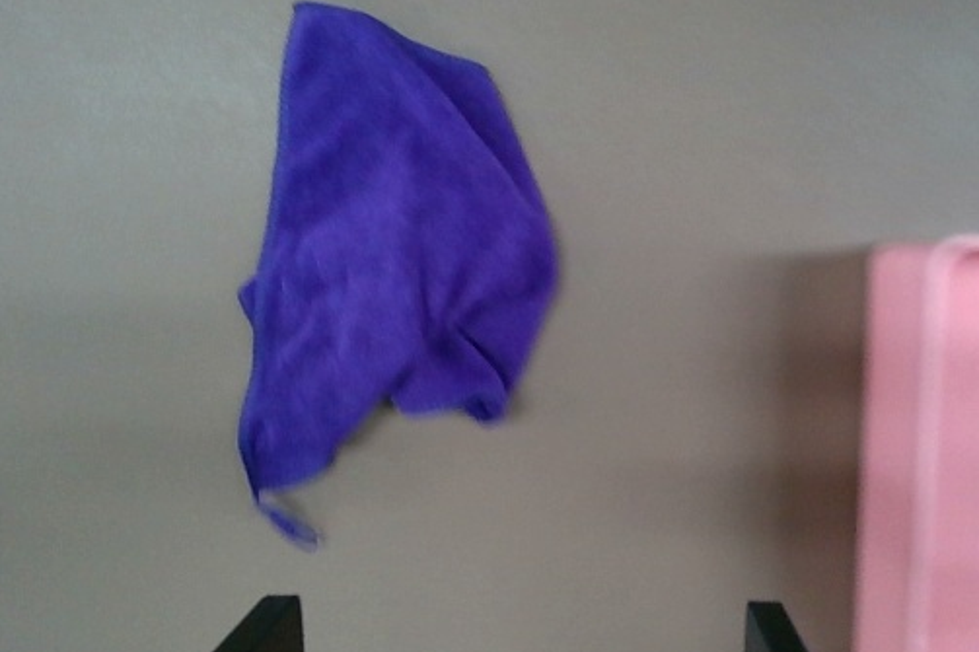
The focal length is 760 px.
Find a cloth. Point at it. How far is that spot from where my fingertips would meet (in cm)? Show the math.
Where the fingertips would meet: pixel (531, 615), depth ≈ 16.4 cm
Cloth: pixel (401, 289), depth ≈ 39.5 cm
Ahead = object depth - fingertip depth = 39.5 - 16.4 = 23.1 cm
Right of the fingertips ≈ -8.3 cm
Down from the fingertips ≈ -8.7 cm
Straight-line distance = √(ahead² + right² + down²) = √(23.1² + (-8.3)² + (-8.7)²) = 26.0 cm
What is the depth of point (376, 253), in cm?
39.9
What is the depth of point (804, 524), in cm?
44.3
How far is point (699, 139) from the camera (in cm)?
40.4
